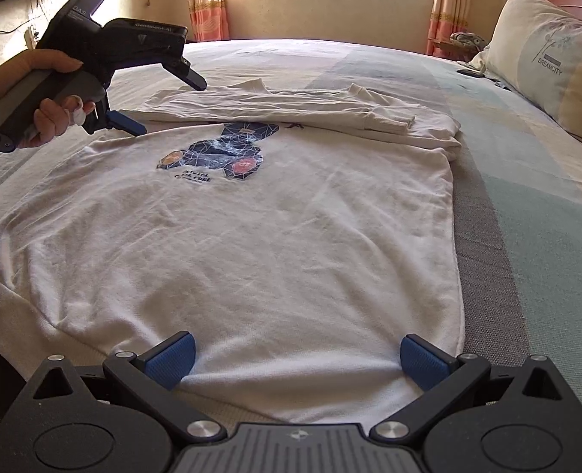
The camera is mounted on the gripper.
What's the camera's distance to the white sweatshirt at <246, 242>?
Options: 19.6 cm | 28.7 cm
19.6 cm
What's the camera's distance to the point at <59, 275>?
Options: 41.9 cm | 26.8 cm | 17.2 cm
17.2 cm
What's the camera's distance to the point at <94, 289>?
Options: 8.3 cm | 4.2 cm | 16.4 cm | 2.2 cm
16.4 cm
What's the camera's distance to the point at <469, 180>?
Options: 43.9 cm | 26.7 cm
26.7 cm
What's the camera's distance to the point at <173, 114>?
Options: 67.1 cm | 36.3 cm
36.3 cm
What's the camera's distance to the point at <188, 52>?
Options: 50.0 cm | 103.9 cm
103.9 cm
